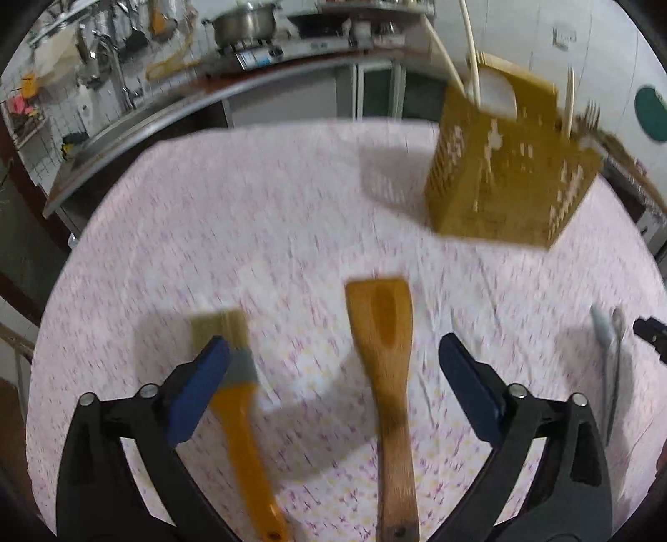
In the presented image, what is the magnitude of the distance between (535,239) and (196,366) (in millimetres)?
303

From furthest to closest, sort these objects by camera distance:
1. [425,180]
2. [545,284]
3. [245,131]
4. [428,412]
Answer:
1. [245,131]
2. [425,180]
3. [545,284]
4. [428,412]

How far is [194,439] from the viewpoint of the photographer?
12.6 centimetres

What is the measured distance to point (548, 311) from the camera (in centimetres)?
17.5

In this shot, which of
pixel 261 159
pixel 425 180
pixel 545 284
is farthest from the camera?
pixel 261 159

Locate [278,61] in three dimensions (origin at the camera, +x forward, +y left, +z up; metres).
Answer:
(0.666, 0.188, 0.706)

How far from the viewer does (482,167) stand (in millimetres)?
162

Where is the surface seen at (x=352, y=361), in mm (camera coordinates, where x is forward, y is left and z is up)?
(163, -13, -64)

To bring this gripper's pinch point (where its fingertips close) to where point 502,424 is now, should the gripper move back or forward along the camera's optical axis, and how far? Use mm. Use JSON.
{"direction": "back", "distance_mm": 76}

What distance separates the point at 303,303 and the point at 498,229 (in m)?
0.191

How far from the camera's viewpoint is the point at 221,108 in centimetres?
61.8

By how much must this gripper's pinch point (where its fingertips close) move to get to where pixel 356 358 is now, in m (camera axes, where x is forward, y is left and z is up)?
(0.034, -0.016, -0.027)

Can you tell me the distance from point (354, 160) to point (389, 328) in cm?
21.2

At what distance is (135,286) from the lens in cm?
19.4

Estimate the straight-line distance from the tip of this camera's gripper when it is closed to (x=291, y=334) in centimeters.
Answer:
5.4

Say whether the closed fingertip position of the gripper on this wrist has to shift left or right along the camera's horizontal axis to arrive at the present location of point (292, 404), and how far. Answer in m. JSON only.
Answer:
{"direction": "left", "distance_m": 0.026}

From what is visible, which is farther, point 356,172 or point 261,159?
point 261,159

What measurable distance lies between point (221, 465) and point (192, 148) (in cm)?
42.6

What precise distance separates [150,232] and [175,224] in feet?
0.113

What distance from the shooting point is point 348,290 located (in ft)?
0.627

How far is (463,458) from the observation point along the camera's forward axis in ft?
0.384

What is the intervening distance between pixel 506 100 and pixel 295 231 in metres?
0.240

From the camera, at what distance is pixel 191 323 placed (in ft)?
0.552

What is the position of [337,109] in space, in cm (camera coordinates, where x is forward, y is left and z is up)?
(106.1, -2.0, 74.3)

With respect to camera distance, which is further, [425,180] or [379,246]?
[425,180]

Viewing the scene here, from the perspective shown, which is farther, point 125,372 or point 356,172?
point 356,172

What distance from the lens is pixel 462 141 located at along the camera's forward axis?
0.514 ft
